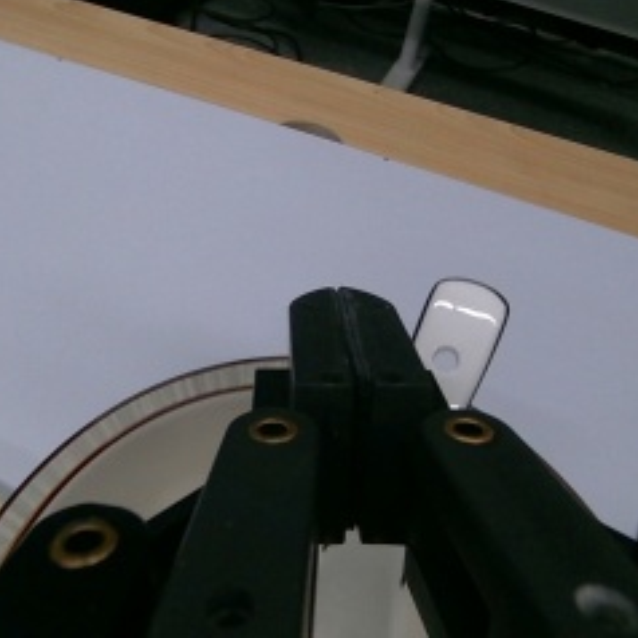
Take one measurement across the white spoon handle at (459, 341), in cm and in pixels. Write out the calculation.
Actual span: about 1.8 cm
Opposite edges: (417, 325), (491, 354)
Span in pixels = sqrt((491 - 417)^2 + (354 - 325)^2) = 79 px
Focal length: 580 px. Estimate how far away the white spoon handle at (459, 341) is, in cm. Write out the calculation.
Distance = focal length * actual span / span in pixels = 580 * 1.8 / 79 = 13.2 cm
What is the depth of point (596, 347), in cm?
24.3
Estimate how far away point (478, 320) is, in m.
0.13
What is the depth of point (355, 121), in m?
0.36
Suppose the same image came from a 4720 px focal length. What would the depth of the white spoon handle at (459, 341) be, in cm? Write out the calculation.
Distance = focal length * actual span / span in pixels = 4720 * 1.8 / 79 = 107.5 cm
